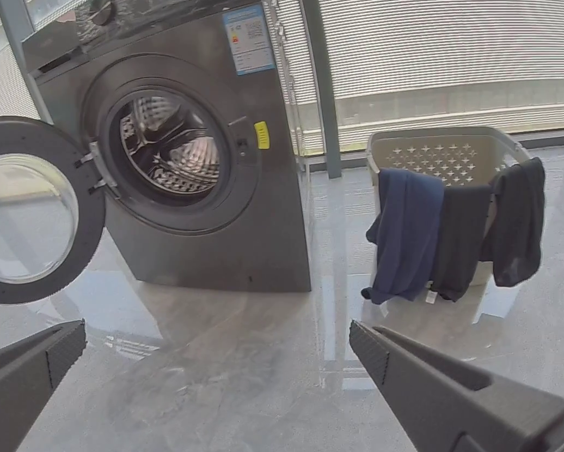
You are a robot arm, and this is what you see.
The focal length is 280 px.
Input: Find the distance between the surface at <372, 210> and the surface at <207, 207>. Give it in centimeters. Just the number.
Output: 65
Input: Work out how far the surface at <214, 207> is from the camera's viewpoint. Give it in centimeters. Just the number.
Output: 64
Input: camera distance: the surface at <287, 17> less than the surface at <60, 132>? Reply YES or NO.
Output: NO.
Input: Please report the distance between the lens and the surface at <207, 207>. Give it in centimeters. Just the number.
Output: 64
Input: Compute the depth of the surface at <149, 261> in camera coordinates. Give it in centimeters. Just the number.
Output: 80
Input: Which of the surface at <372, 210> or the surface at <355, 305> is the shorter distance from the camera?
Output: surface at <355, 305>
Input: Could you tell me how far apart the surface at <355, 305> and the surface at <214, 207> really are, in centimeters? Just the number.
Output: 44
